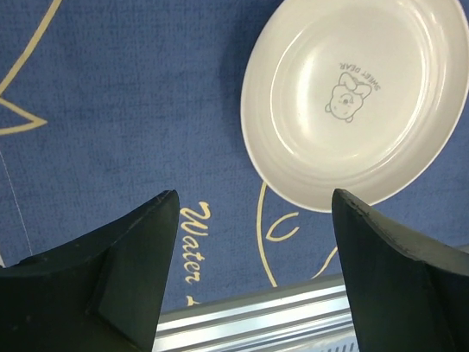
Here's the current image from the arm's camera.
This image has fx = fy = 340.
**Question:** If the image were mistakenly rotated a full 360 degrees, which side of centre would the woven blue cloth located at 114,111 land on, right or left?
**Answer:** left

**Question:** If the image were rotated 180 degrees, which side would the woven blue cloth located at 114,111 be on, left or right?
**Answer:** right

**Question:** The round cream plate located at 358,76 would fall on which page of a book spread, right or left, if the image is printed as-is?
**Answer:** right

